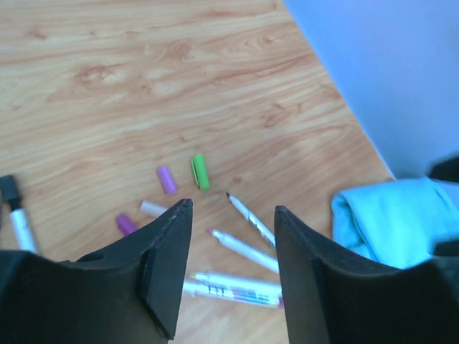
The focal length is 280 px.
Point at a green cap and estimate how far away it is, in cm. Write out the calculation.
Position in the image: (198, 161)
Edges: (196, 155), (203, 190)
Size in the image = sqrt((203 - 196)^2 + (190 - 155)^2) = 36 px
True size ≈ 4.2 cm
Distance from the camera = focal length * true size / size in the image = 280 * 4.2 / 36 = 32.7 cm
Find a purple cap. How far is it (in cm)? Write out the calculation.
Position in the image: (163, 172)
Edges: (161, 167), (172, 193)
Size in the image = sqrt((172 - 161)^2 + (193 - 167)^2) = 28 px
True size ≈ 3.2 cm
Distance from the camera = focal length * true size / size in the image = 280 * 3.2 / 28 = 32.0 cm
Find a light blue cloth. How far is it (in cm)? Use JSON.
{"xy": [391, 222], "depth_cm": 38.3}
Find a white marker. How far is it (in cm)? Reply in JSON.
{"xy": [226, 240], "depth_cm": 31.1}
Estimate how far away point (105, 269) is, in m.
0.053
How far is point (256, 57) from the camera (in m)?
0.433
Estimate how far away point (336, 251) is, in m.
0.084
